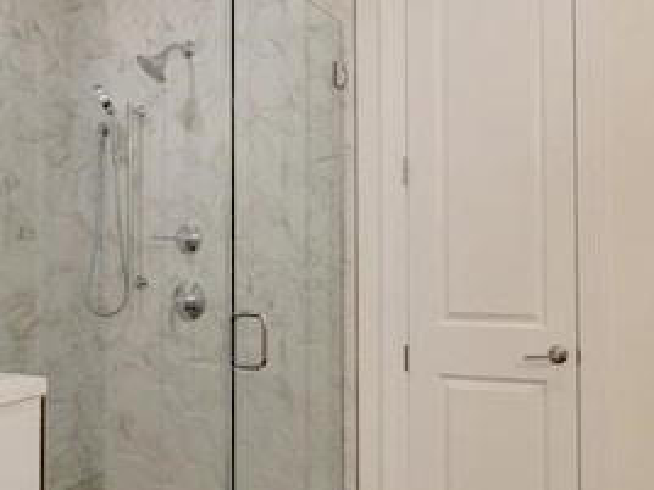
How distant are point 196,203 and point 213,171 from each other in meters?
0.13

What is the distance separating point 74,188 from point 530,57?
1.53m

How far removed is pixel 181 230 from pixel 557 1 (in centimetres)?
147

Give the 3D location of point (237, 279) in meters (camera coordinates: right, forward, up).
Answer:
(-0.27, 2.41, -0.11)

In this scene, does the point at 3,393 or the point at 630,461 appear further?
the point at 630,461

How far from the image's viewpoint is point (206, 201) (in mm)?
2468

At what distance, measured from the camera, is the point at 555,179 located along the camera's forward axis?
7.36 feet

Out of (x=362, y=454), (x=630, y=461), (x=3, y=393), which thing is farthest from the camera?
(x=362, y=454)

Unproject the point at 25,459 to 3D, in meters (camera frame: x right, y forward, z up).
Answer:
(-0.56, 1.47, -0.41)

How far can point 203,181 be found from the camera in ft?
8.13

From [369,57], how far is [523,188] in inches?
28.9

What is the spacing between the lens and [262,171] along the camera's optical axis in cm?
250

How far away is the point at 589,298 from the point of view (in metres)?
2.20

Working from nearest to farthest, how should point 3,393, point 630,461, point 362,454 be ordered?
point 3,393 → point 630,461 → point 362,454

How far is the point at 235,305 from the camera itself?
2412 mm

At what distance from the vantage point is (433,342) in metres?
2.46

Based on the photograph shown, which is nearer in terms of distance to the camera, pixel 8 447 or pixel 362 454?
pixel 8 447

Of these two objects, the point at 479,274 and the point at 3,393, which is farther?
the point at 479,274

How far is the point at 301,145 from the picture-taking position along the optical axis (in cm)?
260

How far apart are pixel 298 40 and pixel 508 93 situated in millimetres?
787

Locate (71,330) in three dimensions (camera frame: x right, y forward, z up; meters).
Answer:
(-0.76, 2.32, -0.26)

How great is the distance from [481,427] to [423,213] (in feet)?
2.49

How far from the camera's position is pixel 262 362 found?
8.15 feet
